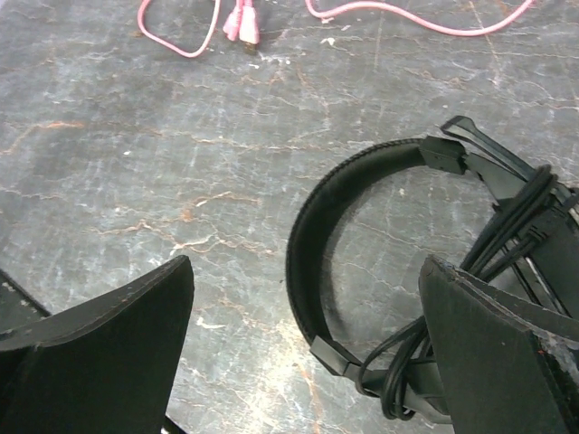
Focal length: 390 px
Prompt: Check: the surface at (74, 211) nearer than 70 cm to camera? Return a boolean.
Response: true

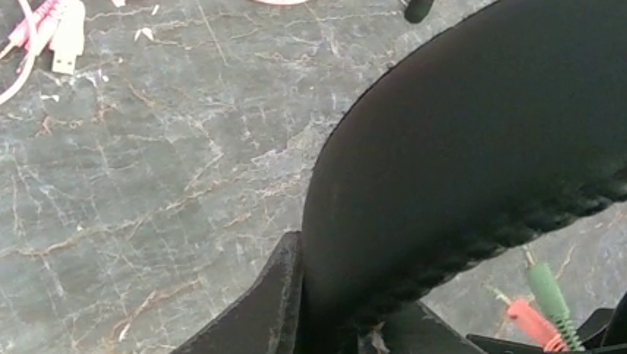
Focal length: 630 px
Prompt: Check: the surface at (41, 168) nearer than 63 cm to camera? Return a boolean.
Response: true

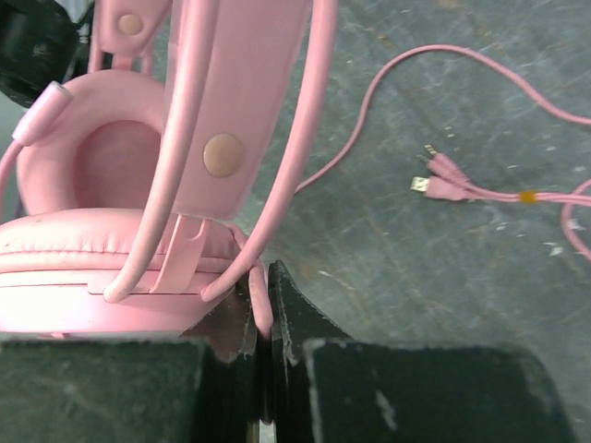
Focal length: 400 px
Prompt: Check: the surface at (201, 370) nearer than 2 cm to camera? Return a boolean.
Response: false

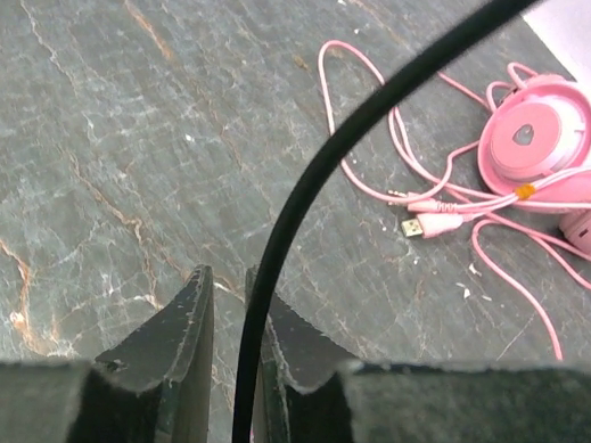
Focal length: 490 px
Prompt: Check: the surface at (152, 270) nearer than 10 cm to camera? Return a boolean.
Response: false

